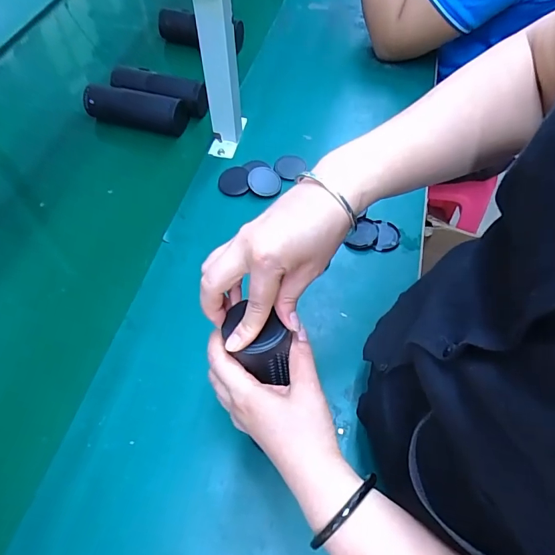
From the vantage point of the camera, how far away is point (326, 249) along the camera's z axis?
0.300 m

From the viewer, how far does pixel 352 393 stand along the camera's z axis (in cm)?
46.5

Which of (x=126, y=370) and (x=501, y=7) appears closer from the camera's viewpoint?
(x=126, y=370)

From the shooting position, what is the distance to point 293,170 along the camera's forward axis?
64.6 cm

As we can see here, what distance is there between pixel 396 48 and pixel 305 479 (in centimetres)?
79.8

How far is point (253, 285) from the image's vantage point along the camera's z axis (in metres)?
0.291

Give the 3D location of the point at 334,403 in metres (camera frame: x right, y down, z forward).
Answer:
(0.063, 0.139, 0.460)

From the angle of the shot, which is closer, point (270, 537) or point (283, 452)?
point (283, 452)

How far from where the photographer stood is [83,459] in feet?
1.413

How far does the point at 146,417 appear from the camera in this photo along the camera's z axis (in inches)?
17.72

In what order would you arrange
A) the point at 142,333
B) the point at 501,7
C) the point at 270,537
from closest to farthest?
the point at 270,537
the point at 142,333
the point at 501,7

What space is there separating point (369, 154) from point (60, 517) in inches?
17.26

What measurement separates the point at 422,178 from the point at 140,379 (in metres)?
0.364

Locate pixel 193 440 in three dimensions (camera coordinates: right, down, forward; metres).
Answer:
(-0.089, 0.173, 0.442)

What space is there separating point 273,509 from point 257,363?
18.6cm

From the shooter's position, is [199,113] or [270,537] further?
[199,113]

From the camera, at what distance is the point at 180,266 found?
1.875 feet

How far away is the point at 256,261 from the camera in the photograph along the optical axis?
28.0 cm

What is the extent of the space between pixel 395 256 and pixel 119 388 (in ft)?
1.244

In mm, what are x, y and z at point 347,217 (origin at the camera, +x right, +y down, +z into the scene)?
(50, -43, 298)

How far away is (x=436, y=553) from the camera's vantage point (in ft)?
0.797

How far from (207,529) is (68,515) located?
5.42 inches

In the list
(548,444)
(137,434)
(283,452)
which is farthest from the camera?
(137,434)
